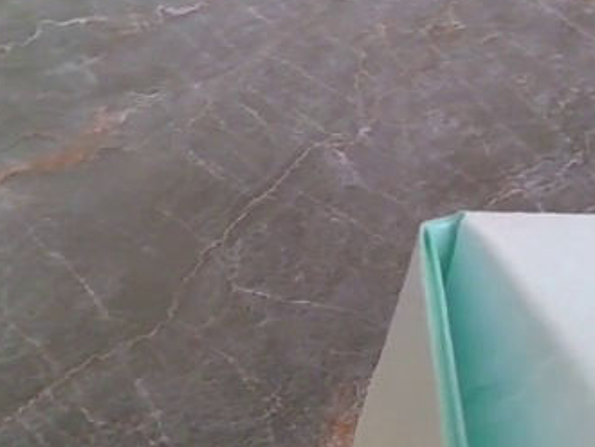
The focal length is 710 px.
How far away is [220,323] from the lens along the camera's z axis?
0.169 metres

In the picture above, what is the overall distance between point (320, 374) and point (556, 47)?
16.5 centimetres

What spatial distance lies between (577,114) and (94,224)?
16.3cm

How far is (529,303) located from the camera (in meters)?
0.061

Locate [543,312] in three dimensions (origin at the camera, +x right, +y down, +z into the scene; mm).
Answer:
(22, 8, 60)

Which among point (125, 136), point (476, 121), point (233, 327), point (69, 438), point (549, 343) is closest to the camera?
point (549, 343)

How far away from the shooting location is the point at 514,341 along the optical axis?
2.42 inches

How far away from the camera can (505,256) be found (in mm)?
66

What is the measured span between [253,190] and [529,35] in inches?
5.25

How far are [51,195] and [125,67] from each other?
4.9 cm

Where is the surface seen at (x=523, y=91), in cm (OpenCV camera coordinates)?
(7.8, -4.6, 24.0)

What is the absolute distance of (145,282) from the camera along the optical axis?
17.2 cm

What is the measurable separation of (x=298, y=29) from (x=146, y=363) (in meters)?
0.124

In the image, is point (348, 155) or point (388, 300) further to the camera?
point (348, 155)

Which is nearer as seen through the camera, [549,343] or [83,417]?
[549,343]

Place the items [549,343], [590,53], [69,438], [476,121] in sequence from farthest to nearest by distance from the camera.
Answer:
1. [590,53]
2. [476,121]
3. [69,438]
4. [549,343]

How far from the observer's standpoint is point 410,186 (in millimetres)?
205

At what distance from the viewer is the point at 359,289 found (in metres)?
0.182

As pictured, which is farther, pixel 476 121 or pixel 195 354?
pixel 476 121

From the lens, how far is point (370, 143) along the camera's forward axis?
21.1 cm

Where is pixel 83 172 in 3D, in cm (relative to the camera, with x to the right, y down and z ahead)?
(-5.3, -1.3, 18.6)

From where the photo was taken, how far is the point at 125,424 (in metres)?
0.152
